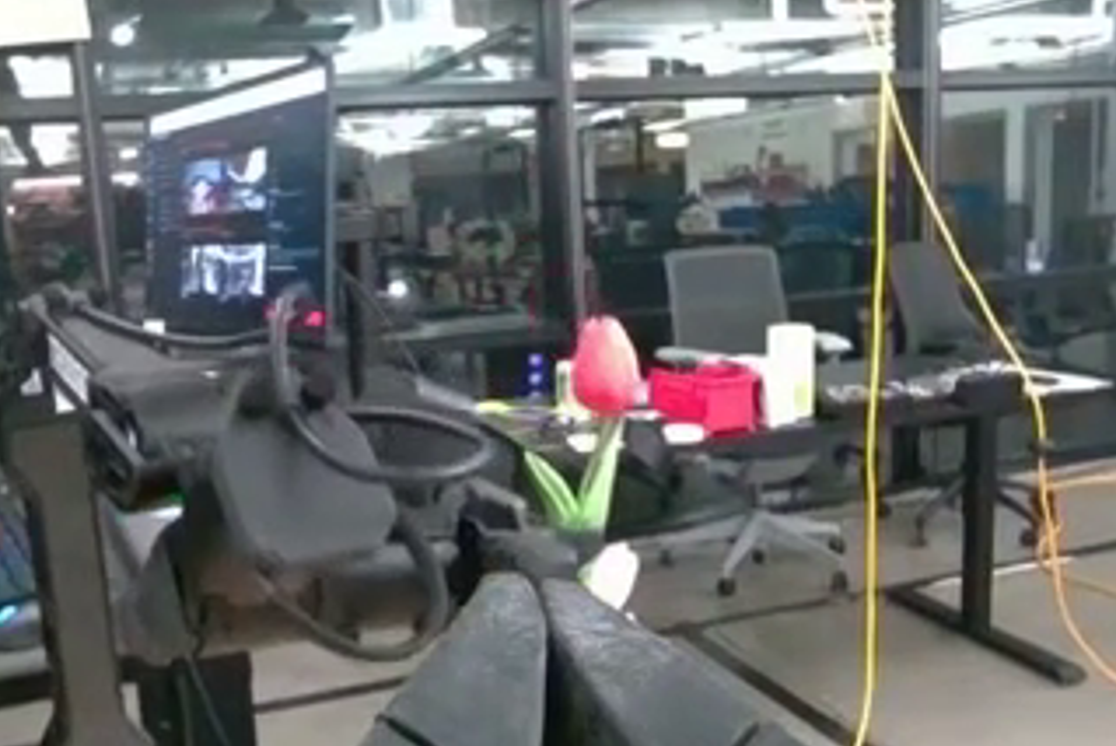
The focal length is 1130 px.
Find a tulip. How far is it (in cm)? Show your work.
Location: (606, 369)
Endpoints: (605, 320), (605, 415)
Apparent size = 415 - 320 = 95 px
True size ≈ 4.7 cm
Distance = focal length × true size / apparent size = 1130 × 4.7 / 95 = 55.9 cm
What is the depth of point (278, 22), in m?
3.501
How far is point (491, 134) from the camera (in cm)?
374.0
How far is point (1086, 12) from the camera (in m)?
4.853
